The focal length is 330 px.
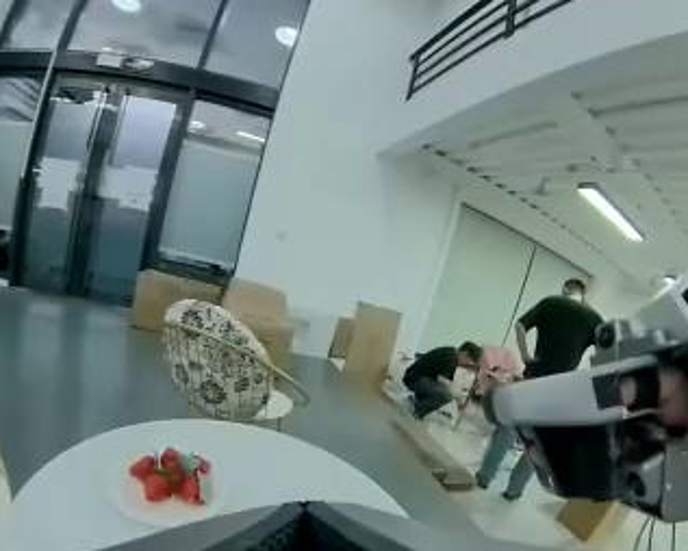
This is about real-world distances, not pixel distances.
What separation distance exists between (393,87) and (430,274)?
83.53 inches

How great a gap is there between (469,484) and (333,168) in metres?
3.080

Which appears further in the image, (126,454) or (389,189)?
(389,189)

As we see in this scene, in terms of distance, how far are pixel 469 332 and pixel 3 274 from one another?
5763 millimetres

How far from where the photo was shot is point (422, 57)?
3.441 m

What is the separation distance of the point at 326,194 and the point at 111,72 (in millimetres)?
2613

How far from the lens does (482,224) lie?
4.241 m

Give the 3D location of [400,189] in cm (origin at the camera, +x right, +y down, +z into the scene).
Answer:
(62.0, -94.6, 368.3)

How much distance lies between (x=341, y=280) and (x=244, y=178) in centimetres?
148.6

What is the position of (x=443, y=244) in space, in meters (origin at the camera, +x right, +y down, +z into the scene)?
(1.176, -0.388, 3.938)

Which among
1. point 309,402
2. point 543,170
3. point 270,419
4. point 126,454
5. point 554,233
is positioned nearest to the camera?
point 126,454

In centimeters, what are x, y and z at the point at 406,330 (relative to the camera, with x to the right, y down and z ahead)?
(75.7, 64.3, 388.5)

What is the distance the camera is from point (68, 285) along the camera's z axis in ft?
9.302

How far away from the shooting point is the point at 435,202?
151.61 inches

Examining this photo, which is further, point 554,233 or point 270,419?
point 554,233

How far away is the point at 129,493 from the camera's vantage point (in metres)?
0.238

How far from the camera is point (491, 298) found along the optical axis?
4427 millimetres

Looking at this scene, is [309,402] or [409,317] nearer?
[309,402]

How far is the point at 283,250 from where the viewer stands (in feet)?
10.945

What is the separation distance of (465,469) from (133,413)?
2.161m

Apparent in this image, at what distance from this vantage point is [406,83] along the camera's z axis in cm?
356.8

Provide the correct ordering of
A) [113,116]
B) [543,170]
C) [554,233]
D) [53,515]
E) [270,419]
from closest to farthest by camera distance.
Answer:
[53,515] → [270,419] → [113,116] → [543,170] → [554,233]

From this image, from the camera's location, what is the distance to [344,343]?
3530 mm
